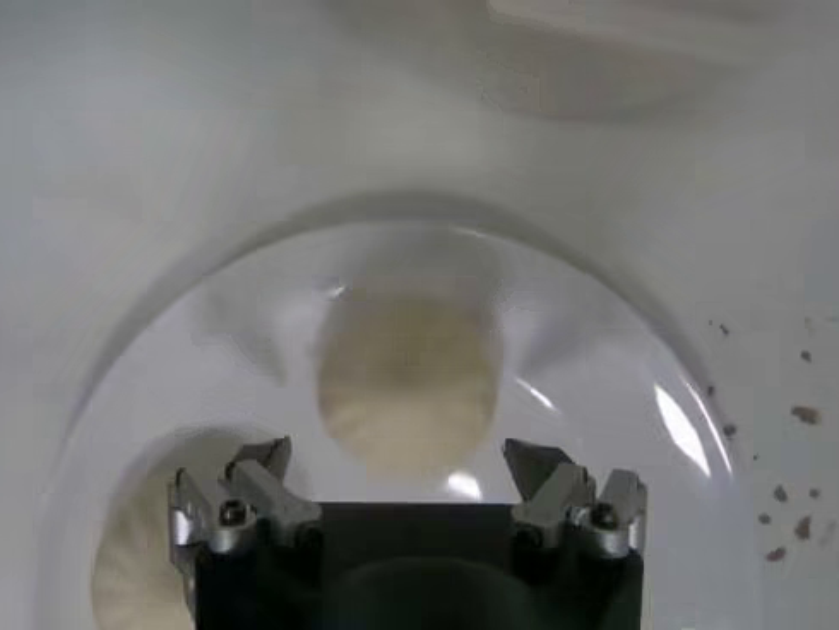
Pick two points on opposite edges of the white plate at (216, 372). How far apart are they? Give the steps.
Physical size ≈ 29.1 cm
Edges: (75, 425), (717, 424)
Apparent size = √((717 − 75)² + (425 − 424)²) = 642 px
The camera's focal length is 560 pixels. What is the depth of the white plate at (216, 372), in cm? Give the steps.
Distance from the camera = focal length × physical size ÷ apparent size = 560 × 29.1 ÷ 642 = 25.4 cm
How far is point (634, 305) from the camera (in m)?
0.28
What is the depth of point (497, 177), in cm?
28.2
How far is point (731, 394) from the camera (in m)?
0.28
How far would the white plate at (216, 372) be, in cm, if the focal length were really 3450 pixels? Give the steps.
Distance from the camera = focal length × physical size ÷ apparent size = 3450 × 29.1 ÷ 642 = 156.4 cm
